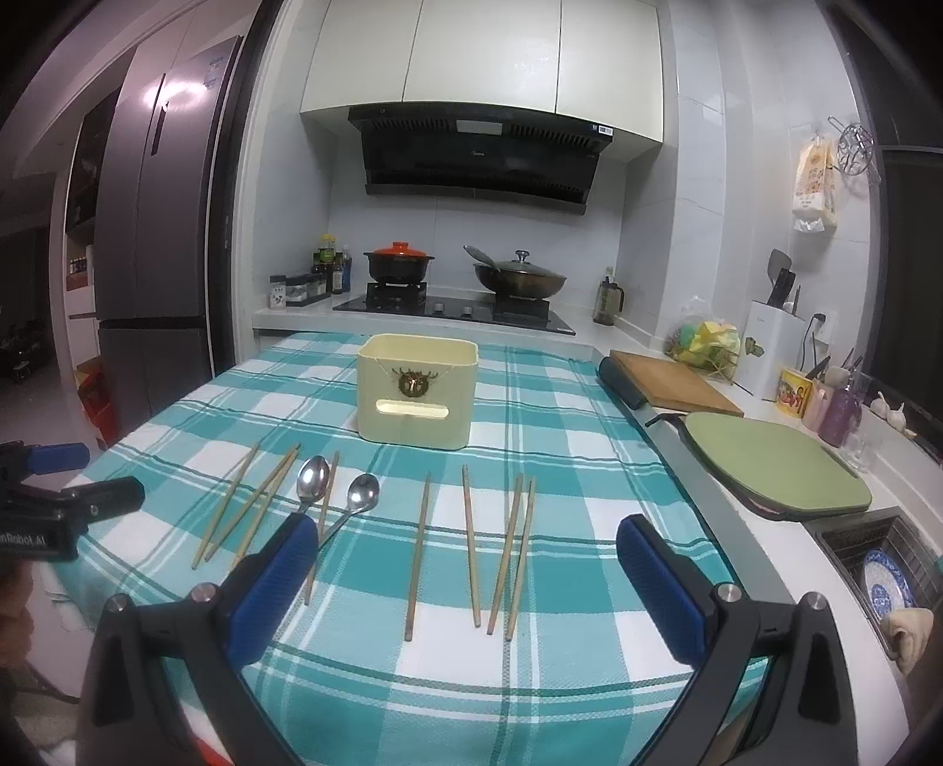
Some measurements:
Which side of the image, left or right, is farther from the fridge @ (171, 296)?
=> Right
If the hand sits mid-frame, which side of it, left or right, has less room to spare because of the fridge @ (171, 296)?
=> Left
